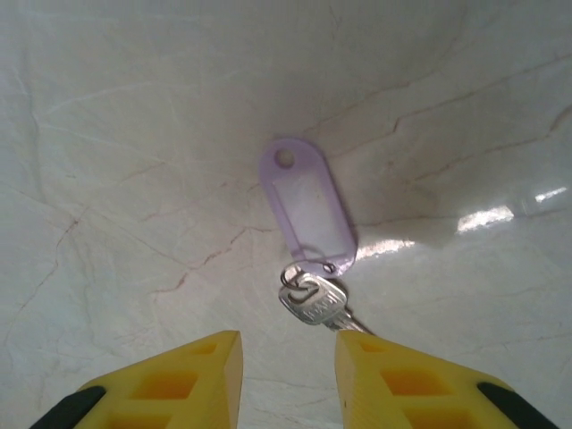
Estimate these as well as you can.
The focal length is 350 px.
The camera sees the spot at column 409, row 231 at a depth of 0.11 m.
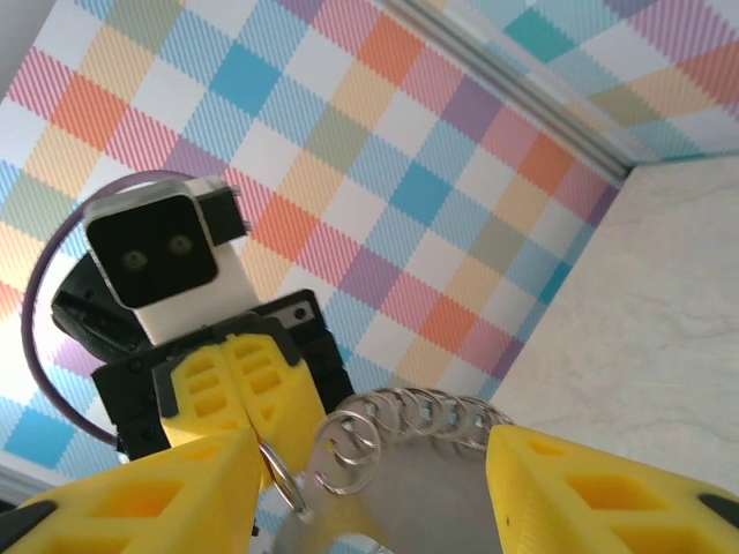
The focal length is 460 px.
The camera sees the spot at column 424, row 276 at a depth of 0.83 m.
